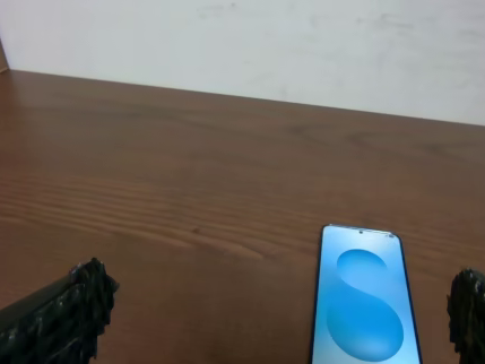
the phone at (364, 325) distance from fingertips: 20 centimeters.
